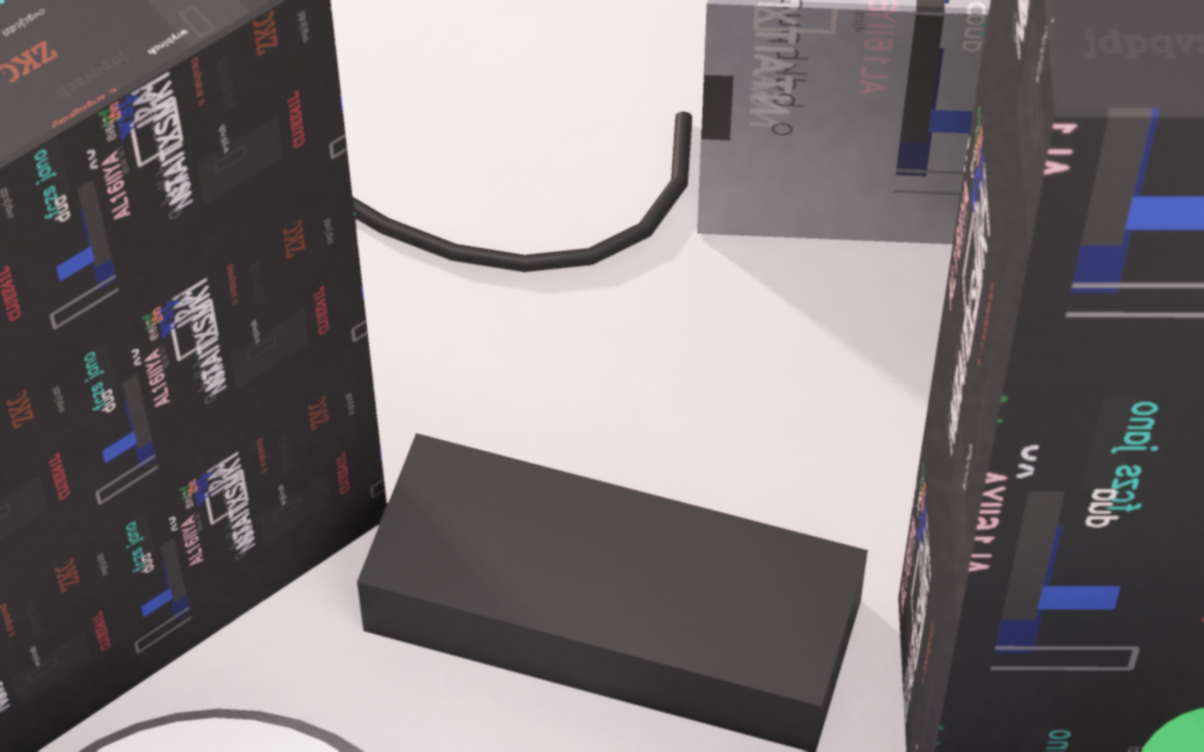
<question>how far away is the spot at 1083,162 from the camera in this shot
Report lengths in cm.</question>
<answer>40.9cm</answer>
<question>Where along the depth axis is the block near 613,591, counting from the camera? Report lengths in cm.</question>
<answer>60.0cm</answer>
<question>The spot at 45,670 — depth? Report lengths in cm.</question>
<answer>58.4cm</answer>
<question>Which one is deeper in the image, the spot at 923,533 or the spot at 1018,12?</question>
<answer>the spot at 923,533</answer>
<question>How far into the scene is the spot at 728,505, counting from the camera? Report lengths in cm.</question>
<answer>63.3cm</answer>
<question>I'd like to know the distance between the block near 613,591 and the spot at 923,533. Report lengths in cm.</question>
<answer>6.4cm</answer>
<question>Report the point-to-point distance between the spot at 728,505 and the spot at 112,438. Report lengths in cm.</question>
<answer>14.0cm</answer>
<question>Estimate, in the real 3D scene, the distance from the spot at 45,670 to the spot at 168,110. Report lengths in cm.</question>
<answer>13.7cm</answer>
